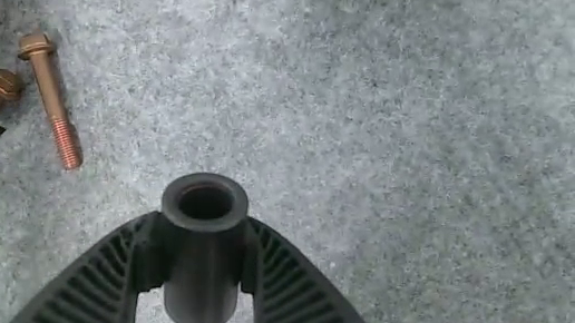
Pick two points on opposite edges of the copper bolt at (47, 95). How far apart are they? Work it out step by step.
Real size ≈ 7.4 cm
Edges: (32, 33), (65, 168)
Apparent size = √((65 − 32)² + (168 − 33)²) = 139 px
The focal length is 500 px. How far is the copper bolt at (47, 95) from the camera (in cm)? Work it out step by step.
Distance from the camera = focal length × real size / apparent size = 500 × 7.4 / 139 = 26.6 cm
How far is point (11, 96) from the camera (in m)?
0.278
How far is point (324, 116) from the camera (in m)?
0.242
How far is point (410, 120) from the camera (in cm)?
23.2
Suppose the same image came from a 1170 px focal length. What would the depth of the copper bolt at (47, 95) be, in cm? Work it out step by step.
Distance from the camera = focal length × real size / apparent size = 1170 × 7.4 / 139 = 62.3 cm
